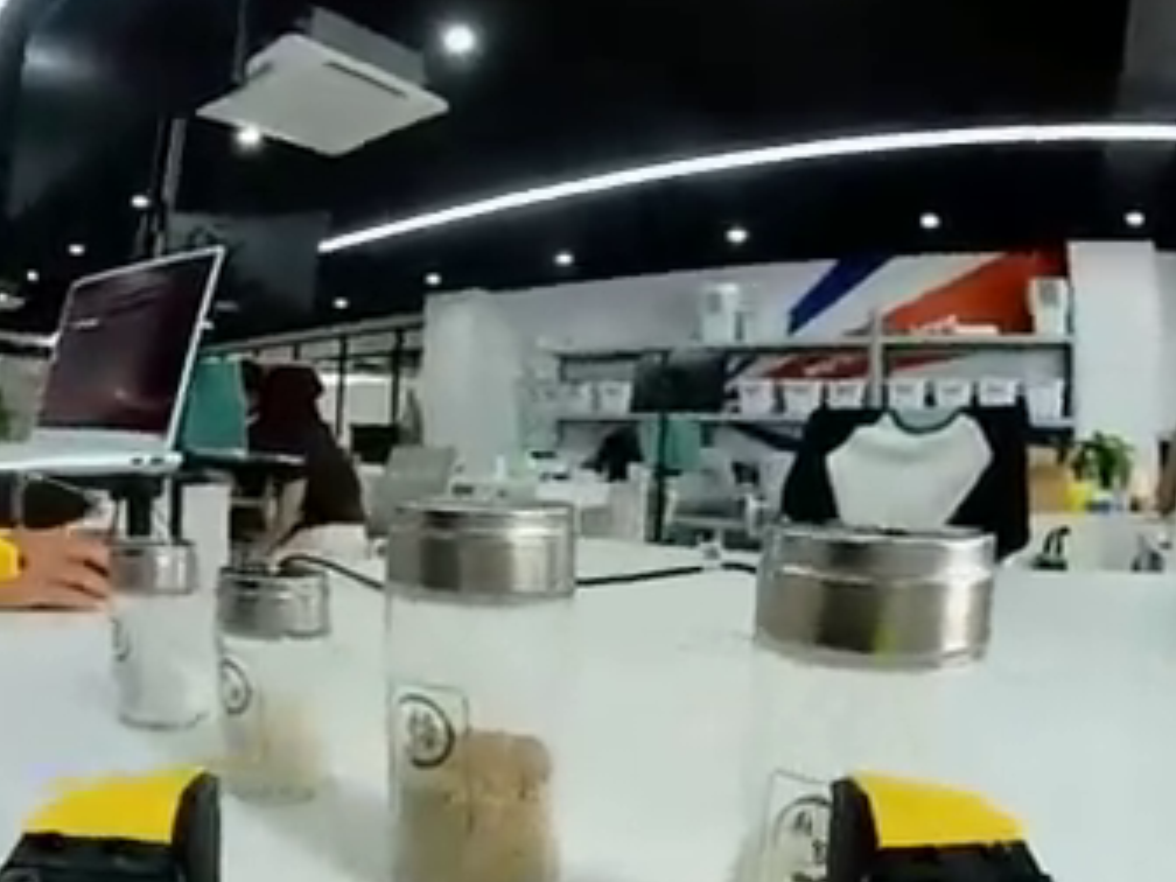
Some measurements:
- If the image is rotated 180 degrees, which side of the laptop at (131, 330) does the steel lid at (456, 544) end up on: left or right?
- left
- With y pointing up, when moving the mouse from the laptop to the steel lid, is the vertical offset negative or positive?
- negative
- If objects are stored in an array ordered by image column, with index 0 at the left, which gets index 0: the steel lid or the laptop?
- the laptop
